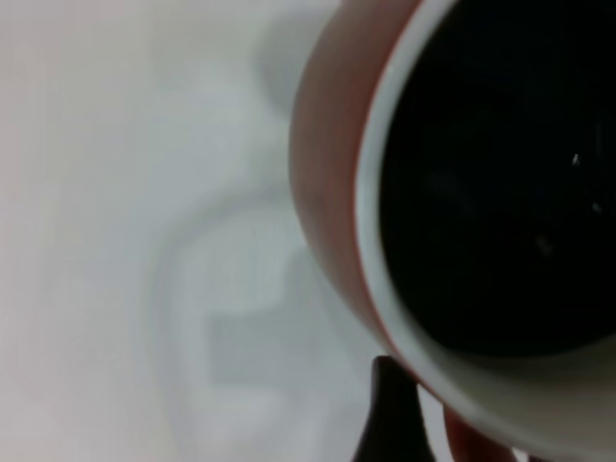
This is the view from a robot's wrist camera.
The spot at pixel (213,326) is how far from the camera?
18.6 centimetres

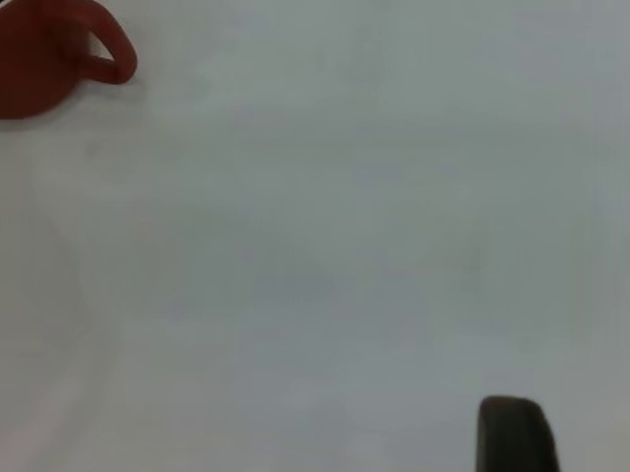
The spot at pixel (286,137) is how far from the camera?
56.0 centimetres

